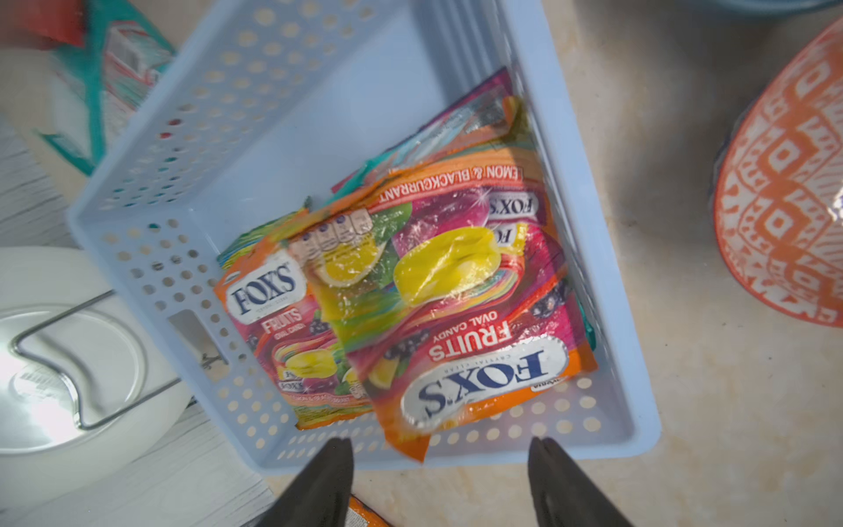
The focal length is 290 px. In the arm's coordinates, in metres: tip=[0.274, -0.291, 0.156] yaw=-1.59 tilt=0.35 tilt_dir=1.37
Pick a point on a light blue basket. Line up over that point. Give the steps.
Light blue basket: pixel (297, 84)
Where the gripper would land: (476, 324)
Offset right in the image ≈ -0.128 m
Offset up in the image ≈ 0.117 m
Image right, in the arm's axes = (cos(yaw), sin(yaw)) = (cos(-1.59), sin(-1.59)) = (-0.019, -1.000)
Image up, in the arm's axes = (-sin(yaw), cos(yaw)) = (1.000, -0.019)
Move = offset right × image right + offset up × image up = -0.128 × (-0.019, -1.000) + 0.117 × (1.000, -0.019) = (0.119, 0.126) m
New position = tip + move = (0.274, -0.291) + (0.119, 0.126) = (0.393, -0.165) m
Distance to move = √(0.119² + 0.126²) = 0.173 m
Lined up before moving (within 0.02 m)? 0.173 ≥ 0.02, so no
